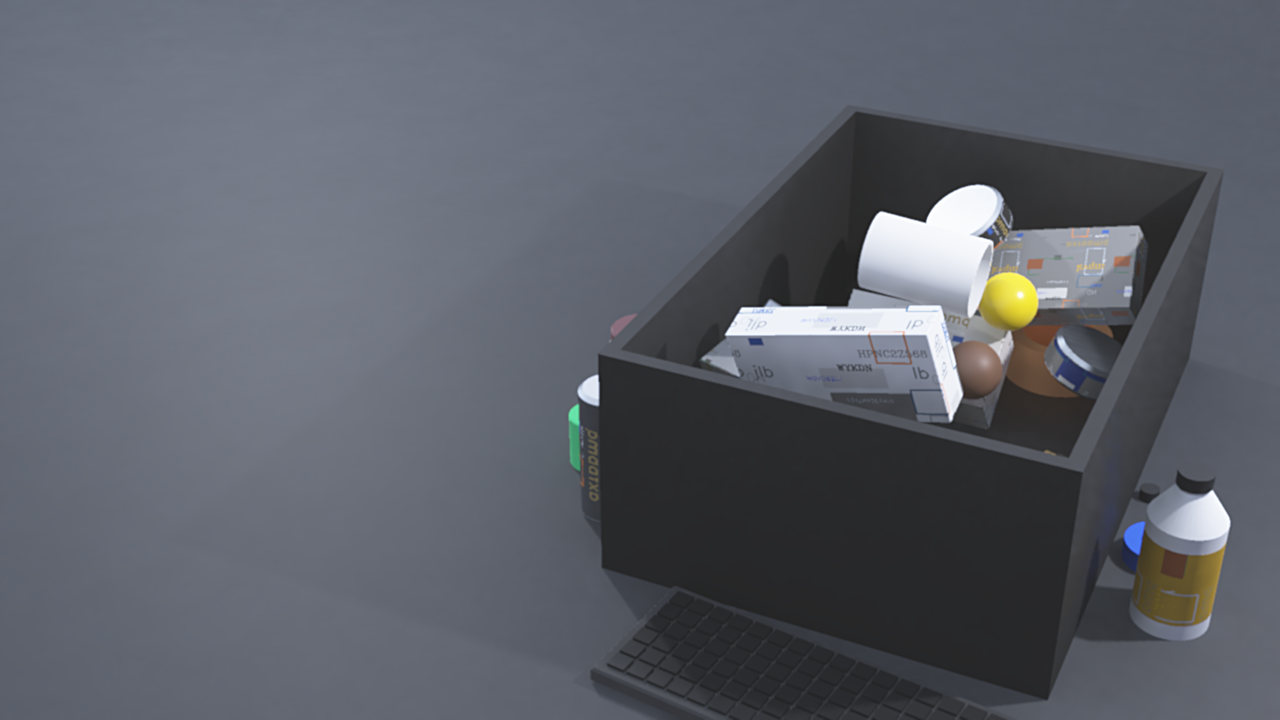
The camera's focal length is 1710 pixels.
depth of the cap located at [1148, 492]
Tell me briefly.
Answer: The camera is 159 cm from the cap located at [1148, 492].
Roughly how much farther back than the box located at [853, 356] is the spot at [1160, 385]? Tell me briefly.
Answer: 22 cm, approximately.
What's the distance between the box located at [853, 356] and the cap located at [1148, 492]? Tell me briefly.
Answer: It comes to 38 cm.
Please tell me whether the can located at [1082, 359] or the spot at [744, 414] is farther from the camera. Tell me briefly.
Answer: The can located at [1082, 359] is more distant.
Determine the distance from the spot at [387, 698] to the can located at [1082, 359]. Tell me briefly.
Answer: Roughly 74 cm.
Where along the depth axis is the spot at [1005, 320], counting from the camera? Tell me briefly.
Answer: Roughly 164 cm.
The spot at [756, 687] vs the spot at [1207, 296], which is nearer the lens? Tell me briefly.
Answer: I'd say the spot at [756, 687].
The spot at [746, 326] is how far from the camera? Tell me briefly.
Answer: 144 cm.
